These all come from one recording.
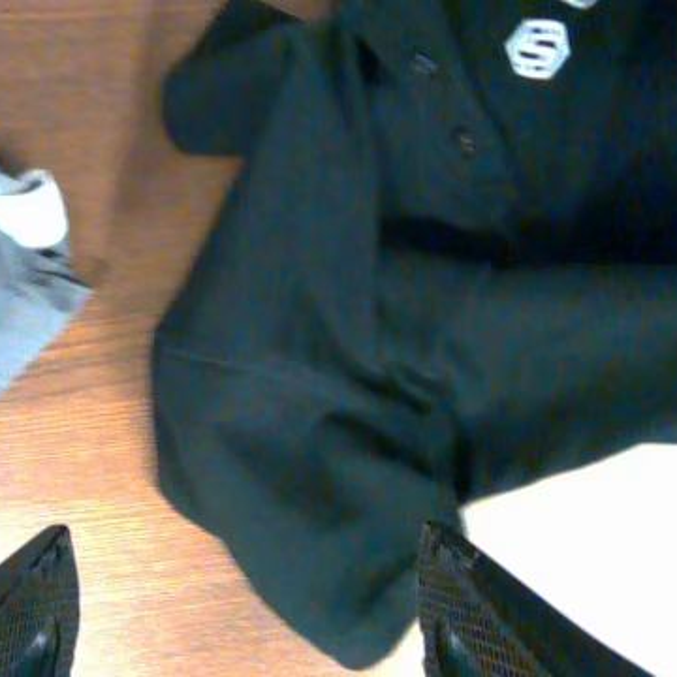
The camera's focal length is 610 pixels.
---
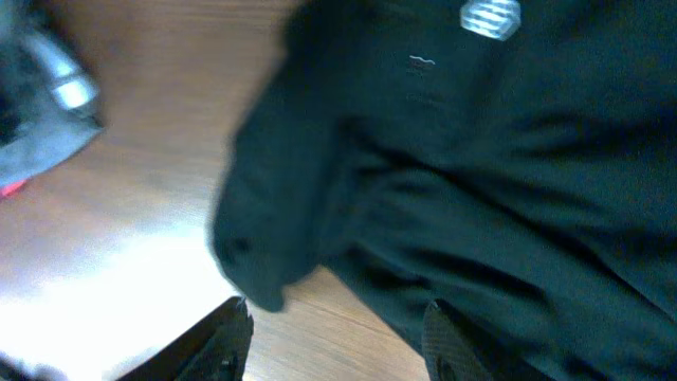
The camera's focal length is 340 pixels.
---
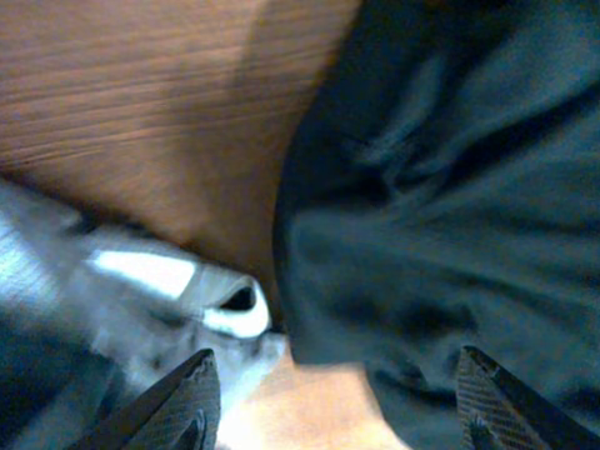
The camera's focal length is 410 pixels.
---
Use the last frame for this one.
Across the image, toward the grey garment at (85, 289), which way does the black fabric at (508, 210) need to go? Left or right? Left
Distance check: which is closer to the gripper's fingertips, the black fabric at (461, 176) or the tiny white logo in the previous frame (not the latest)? The black fabric
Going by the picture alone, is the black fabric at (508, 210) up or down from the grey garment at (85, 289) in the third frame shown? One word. Up
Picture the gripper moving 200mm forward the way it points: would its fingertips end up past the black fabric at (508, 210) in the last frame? Yep
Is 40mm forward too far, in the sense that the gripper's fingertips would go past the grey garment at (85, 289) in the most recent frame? Nope
